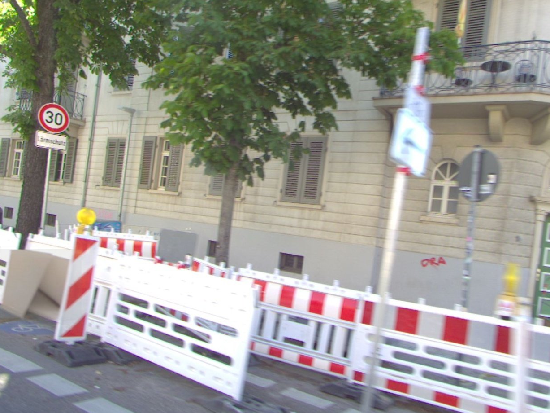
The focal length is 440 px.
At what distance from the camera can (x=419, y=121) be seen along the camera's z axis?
316 centimetres

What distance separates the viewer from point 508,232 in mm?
8780

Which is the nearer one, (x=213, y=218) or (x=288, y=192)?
(x=288, y=192)

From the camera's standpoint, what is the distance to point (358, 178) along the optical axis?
10555mm

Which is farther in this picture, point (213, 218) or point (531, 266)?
point (213, 218)

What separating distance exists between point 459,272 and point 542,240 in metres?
1.83

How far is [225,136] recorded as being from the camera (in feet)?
22.9

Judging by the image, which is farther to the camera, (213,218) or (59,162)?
(59,162)

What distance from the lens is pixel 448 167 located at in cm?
984

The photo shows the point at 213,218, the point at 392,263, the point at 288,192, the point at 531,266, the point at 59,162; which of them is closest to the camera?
the point at 531,266

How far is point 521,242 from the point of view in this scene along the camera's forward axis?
877 cm

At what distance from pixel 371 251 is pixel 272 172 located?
357 cm

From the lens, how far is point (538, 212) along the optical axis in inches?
343

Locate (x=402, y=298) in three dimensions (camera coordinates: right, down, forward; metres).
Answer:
(2.91, 2.01, 9.76)

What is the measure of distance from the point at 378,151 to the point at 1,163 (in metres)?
18.1

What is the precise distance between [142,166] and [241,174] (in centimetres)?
856

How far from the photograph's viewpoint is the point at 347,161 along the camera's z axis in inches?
425

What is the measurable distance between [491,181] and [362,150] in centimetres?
583

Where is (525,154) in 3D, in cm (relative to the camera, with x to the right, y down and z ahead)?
(517, -104, 884)

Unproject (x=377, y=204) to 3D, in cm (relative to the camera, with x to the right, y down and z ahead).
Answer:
(241, -3, 1020)

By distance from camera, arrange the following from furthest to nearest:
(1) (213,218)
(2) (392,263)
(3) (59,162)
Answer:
(3) (59,162), (1) (213,218), (2) (392,263)

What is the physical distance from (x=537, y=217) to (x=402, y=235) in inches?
111

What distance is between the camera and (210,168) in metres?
7.52
